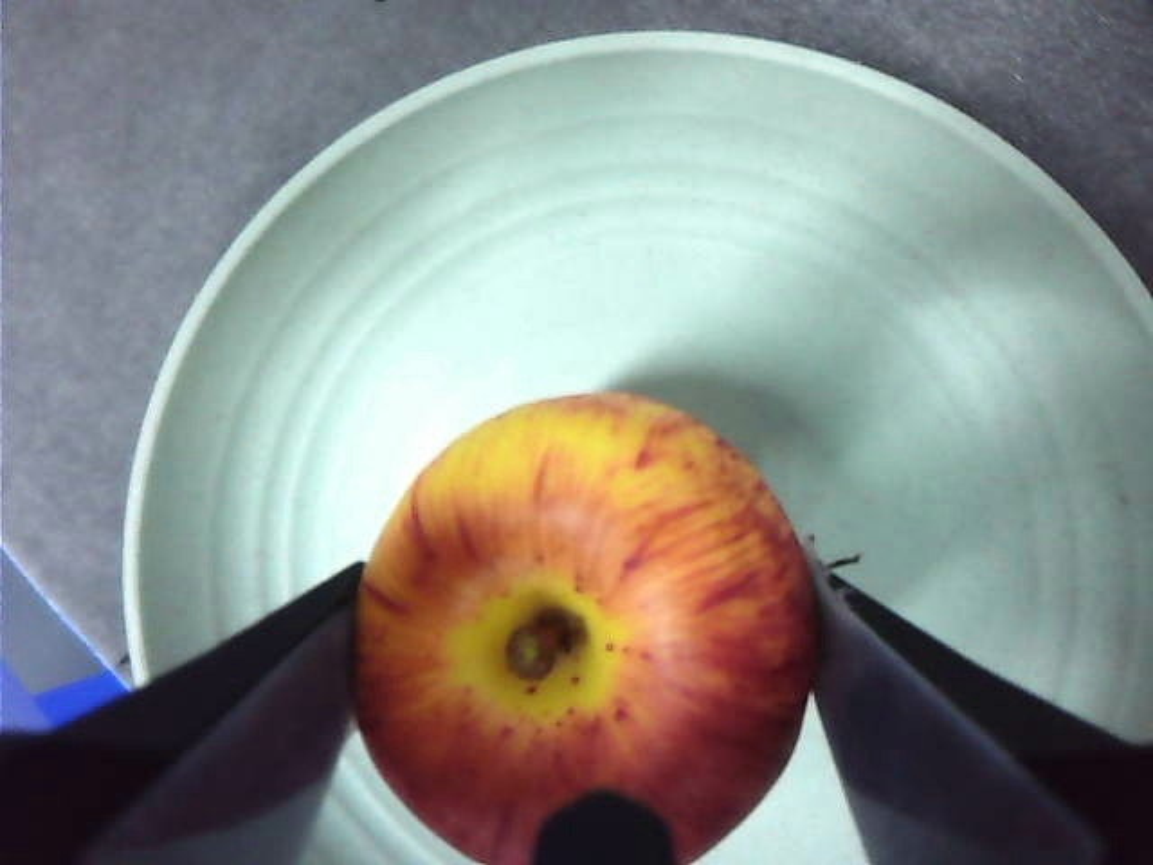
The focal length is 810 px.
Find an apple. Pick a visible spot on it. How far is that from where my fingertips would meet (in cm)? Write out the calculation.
Where the fingertips would meet: at (590, 586), depth ≈ 13.4 cm
Apple: at (586, 608), depth ≈ 10.5 cm
Ahead = object depth - fingertip depth = 10.5 - 13.4 = -2.9 cm
Right of the fingertips ≈ 0.0 cm
Down from the fingertips ≈ -0.3 cm
Distance = sqrt(ahead^2 + right^2 + down^2) = sqrt((-2.9)^2 + 0.0^2 + (-0.3)^2) = 2.9 cm
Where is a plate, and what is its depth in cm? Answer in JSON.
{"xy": [750, 233], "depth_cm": 15.8}
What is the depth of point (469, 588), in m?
0.106
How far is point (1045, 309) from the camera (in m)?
0.145
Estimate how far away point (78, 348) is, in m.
0.187
